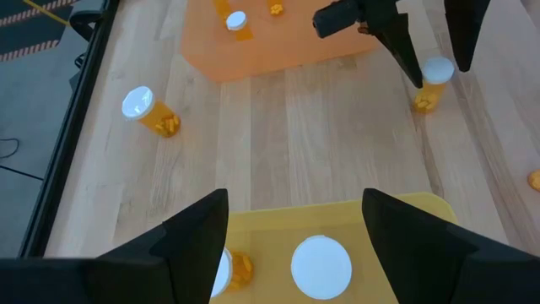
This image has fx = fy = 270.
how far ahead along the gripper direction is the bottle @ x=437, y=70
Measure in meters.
0.16 m
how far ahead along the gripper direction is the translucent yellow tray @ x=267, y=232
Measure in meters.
0.15 m
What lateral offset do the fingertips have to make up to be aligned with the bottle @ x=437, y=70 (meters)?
Right by 0.14 m
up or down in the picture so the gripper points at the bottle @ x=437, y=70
Up
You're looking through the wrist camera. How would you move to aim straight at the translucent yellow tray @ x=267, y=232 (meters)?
Left by 0.02 m, down by 0.12 m
